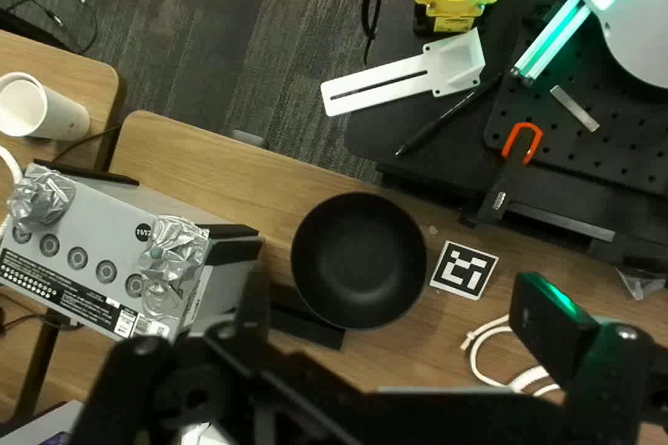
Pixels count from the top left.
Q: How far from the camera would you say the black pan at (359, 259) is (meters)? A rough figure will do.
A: The depth is 0.61 m.
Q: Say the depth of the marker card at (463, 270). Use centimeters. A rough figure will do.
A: Depth: 58 cm.
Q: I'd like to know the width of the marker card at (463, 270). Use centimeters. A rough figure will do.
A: Somewhere near 7 cm.
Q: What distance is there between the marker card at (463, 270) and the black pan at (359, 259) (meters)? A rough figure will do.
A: Just about 0.13 m.
